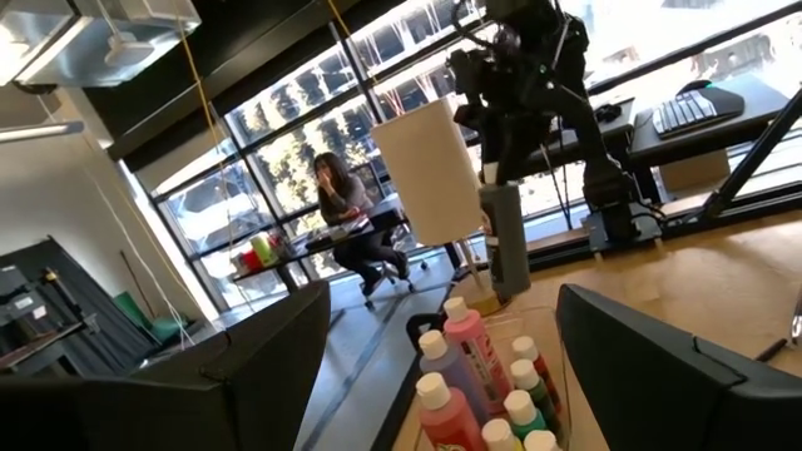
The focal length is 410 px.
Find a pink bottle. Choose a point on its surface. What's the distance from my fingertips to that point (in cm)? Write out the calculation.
Where the fingertips would meet: at (442, 300), depth ~ 11.0 cm
Pink bottle: at (466, 332), depth ~ 50.8 cm
Ahead = object depth - fingertip depth = 50.8 - 11.0 = 39.8 cm
Right of the fingertips ~ 6.7 cm
Down from the fingertips ~ 11.0 cm
Total distance = sqrt(ahead**2 + right**2 + down**2) = sqrt(39.8**2 + 6.7**2 + 11.0**2) = 41.8 cm
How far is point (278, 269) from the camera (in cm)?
286.0
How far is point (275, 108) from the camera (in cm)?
385.3
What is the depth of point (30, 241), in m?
3.908
